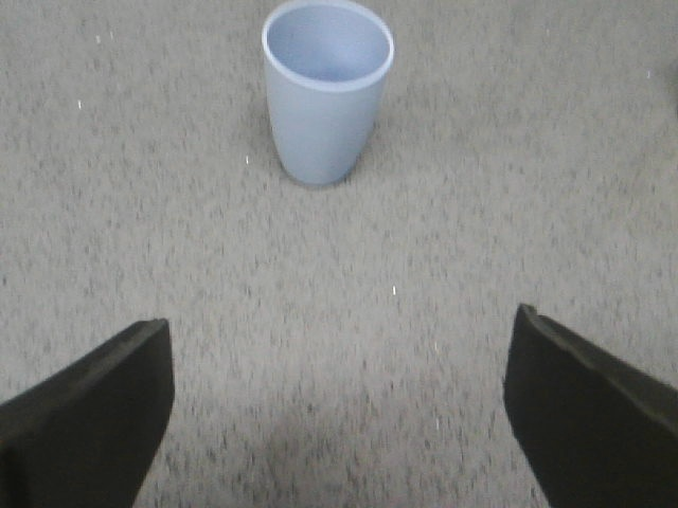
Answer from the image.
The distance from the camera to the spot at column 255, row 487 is 0.270 m.
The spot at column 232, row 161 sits 0.385 m from the camera.
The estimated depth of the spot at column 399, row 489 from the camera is 0.278 m.
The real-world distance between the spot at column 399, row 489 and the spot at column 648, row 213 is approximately 0.283 m.
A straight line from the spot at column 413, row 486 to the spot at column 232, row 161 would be 0.246 m long.
